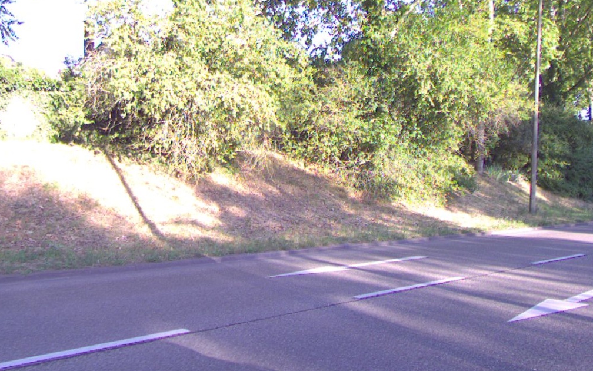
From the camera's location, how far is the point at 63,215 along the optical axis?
40.1ft

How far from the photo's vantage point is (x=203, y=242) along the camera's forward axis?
1193 centimetres

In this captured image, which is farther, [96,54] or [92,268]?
[96,54]

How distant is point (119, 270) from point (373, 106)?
15.2m

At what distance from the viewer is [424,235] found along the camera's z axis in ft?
56.3

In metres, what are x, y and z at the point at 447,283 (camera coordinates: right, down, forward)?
(2.22, 1.42, 9.38)

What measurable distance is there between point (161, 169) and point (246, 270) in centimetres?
780

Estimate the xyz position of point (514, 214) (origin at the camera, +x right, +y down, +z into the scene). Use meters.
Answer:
(8.57, 1.08, 25.45)

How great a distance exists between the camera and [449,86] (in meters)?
22.0

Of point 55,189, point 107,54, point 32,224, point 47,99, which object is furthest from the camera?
point 47,99

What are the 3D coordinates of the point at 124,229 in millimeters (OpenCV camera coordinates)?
(-3771, 929, 12445)

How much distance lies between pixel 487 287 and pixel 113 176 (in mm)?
9739

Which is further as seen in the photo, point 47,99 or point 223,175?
point 47,99

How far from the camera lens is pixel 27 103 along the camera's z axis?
19431mm

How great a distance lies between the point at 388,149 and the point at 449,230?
16.4 feet

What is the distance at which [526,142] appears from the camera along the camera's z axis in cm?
3490

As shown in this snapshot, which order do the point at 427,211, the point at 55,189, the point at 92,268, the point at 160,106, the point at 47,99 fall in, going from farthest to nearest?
the point at 427,211, the point at 47,99, the point at 160,106, the point at 55,189, the point at 92,268

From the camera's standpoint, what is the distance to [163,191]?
50.4 ft

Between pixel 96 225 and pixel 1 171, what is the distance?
3.07m

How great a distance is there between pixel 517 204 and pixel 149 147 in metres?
17.9

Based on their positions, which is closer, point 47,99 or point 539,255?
point 539,255

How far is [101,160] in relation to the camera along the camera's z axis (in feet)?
52.2

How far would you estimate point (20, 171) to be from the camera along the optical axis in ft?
44.1
